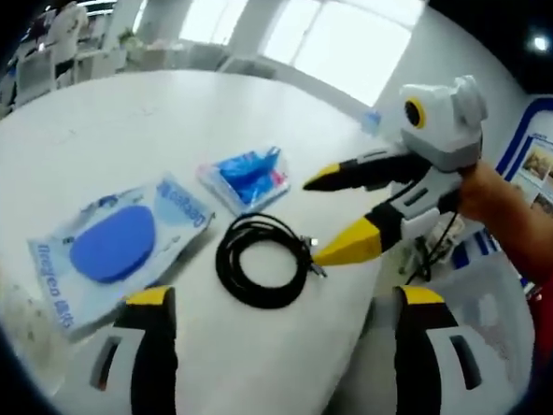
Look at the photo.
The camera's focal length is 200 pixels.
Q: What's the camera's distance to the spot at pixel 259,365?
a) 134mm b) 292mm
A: a
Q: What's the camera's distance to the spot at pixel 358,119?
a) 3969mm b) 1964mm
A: b
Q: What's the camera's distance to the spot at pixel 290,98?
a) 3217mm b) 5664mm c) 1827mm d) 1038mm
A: d
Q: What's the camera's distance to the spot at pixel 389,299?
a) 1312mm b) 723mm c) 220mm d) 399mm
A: c
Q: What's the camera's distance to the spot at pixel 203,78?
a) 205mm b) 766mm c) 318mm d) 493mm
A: b
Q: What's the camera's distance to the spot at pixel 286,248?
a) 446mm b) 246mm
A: b
